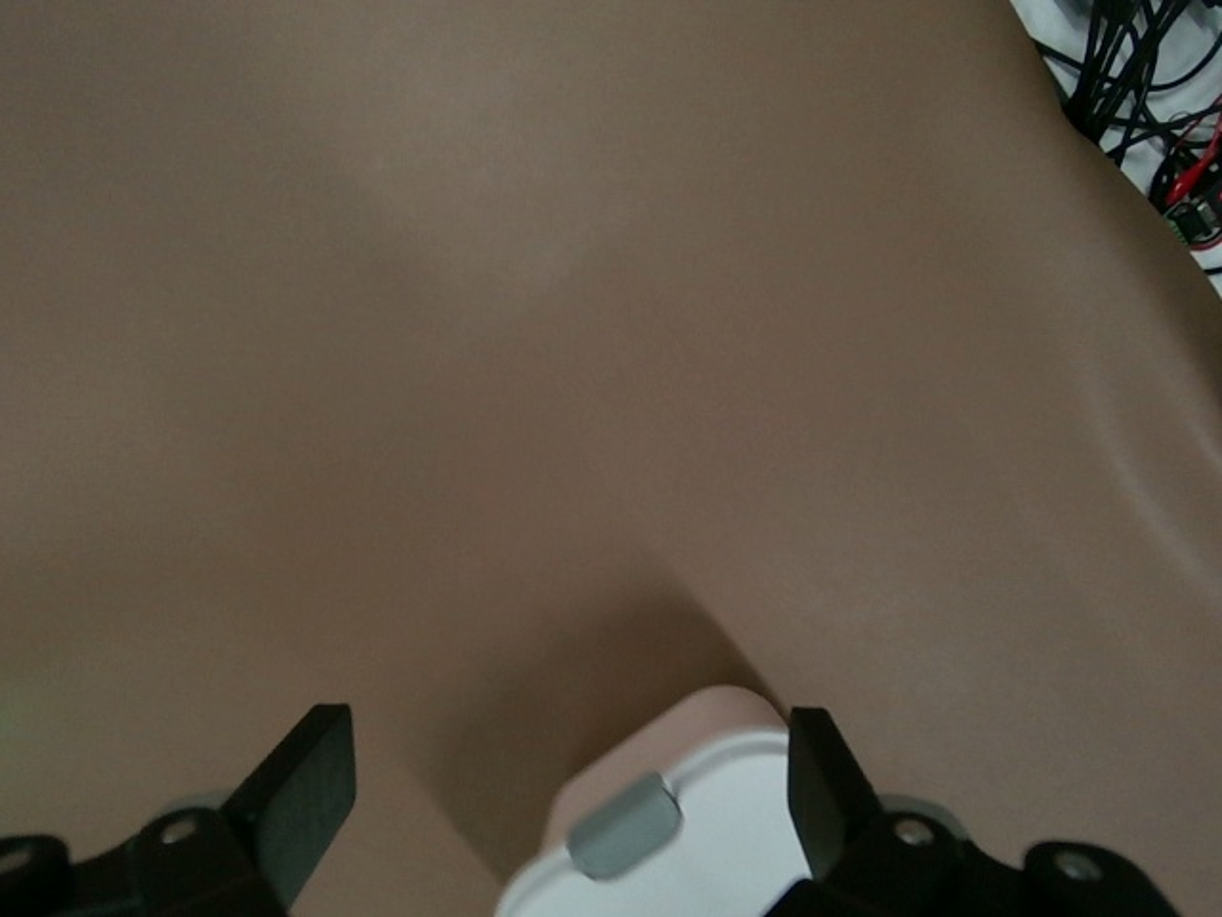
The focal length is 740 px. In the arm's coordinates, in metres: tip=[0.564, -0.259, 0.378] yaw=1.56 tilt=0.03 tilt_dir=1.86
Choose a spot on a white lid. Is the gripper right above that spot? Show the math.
White lid: at (732, 858)
Spot straight below the gripper: (589, 510)
Gap right in the image ≈ 0.078 m
Gap up in the image ≈ -0.178 m
Image right, in the arm's axes = (cos(yaw), sin(yaw)) = (cos(1.56), sin(1.56)) = (0.011, 1.000)
Image up, in the arm's axes = (-sin(yaw), cos(yaw)) = (-1.000, 0.011)
Move = gap right × image right + gap up × image up = 0.078 × (0.011, 1.000) + (-0.178) × (-1.000, 0.011) = (0.179, 0.076) m
Target = tip + move = (0.564, -0.259) + (0.179, 0.076) = (0.743, -0.183) m
Length of the move = √(0.179² + 0.076²) = 0.194 m
Lined up (within 0.02 m)? 0.194 ≥ 0.02, so no
